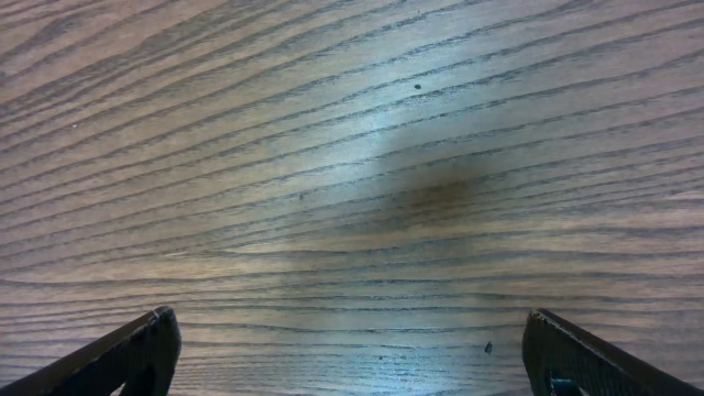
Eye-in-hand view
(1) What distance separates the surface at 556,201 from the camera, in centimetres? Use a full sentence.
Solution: Along the camera's viewing axis, the surface at 556,201 is 13.6 centimetres out.
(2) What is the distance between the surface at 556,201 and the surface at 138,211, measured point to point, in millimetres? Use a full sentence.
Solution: The direct distance between the surface at 556,201 and the surface at 138,211 works out to 184 millimetres.
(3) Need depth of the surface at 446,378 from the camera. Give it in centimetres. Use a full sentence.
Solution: Measured from the camera, the surface at 446,378 is 15.2 centimetres away.
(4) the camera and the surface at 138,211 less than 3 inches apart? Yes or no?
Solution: no
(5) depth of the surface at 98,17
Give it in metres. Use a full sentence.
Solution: The surface at 98,17 is at a depth of 0.163 metres.
